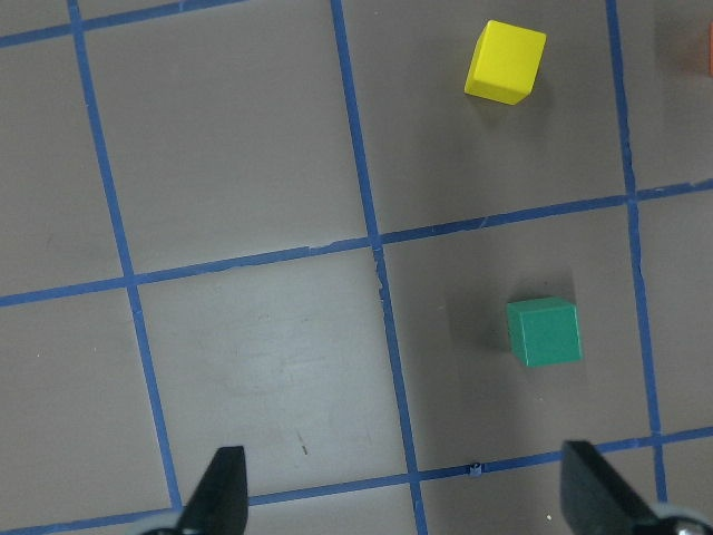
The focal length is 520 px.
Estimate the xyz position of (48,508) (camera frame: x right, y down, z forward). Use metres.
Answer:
(-0.316, 0.243, 0.522)

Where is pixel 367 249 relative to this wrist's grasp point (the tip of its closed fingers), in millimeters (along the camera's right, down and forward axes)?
(-5, -77, 328)

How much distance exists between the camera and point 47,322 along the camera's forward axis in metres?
0.50

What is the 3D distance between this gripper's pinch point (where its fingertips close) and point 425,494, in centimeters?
39.3

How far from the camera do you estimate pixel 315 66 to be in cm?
47.2

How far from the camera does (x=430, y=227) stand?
0.48 metres

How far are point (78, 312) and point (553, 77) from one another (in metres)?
0.50

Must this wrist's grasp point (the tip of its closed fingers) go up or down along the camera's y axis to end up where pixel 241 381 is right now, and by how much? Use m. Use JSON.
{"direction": "down", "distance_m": 0.052}

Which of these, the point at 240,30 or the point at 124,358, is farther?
the point at 124,358

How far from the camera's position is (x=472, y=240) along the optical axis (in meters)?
0.49

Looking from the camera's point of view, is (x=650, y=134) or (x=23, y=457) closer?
(x=650, y=134)

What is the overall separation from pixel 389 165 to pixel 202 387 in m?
0.28

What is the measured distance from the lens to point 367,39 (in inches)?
18.45

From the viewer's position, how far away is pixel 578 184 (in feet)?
1.57

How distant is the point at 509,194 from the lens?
0.48m

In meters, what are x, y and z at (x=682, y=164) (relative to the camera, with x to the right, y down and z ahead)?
(0.297, -0.097, 0.475)

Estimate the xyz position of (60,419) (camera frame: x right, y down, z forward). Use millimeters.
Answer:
(-297, 149, 512)

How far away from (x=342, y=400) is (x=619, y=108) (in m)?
0.38

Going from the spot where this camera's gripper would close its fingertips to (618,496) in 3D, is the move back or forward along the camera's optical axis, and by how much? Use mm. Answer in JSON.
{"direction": "back", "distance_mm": 47}

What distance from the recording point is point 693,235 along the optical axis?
481 mm

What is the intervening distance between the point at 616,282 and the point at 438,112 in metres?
0.23

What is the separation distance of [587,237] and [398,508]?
322 mm

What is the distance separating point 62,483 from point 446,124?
1.696 feet

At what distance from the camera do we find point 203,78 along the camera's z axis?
47.5cm

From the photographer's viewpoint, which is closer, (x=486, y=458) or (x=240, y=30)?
(x=240, y=30)
